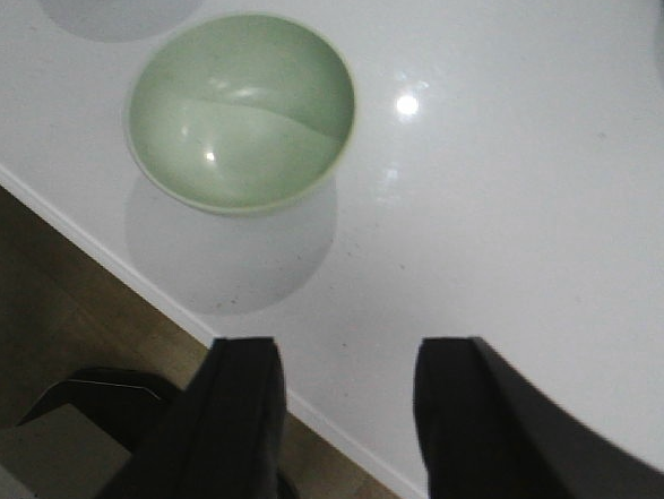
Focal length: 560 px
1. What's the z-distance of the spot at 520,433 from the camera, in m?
about 0.080 meters
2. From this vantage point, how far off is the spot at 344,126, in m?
about 0.329 meters
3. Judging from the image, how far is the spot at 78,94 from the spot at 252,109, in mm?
about 123 millimeters
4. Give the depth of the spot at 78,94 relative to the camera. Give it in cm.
about 38.6 centimeters
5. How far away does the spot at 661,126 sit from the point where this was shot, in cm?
about 38.3 centimeters
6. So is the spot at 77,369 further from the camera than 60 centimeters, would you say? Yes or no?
yes
